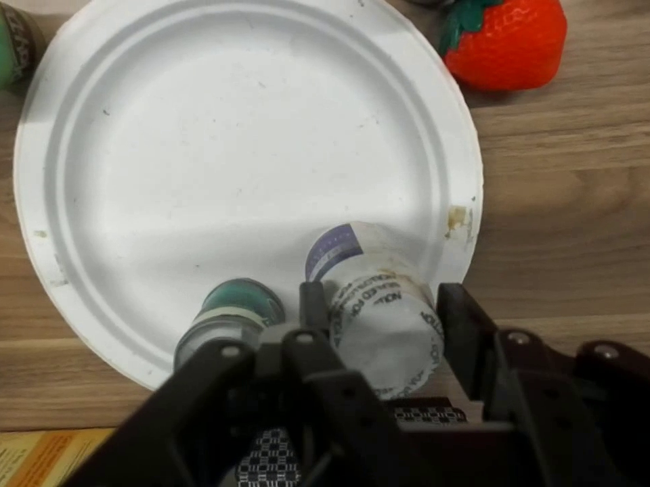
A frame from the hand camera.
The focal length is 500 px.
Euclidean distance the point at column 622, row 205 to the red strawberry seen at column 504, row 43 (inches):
4.4
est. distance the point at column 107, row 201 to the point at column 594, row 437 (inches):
8.8
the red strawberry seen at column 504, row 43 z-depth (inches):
7.6
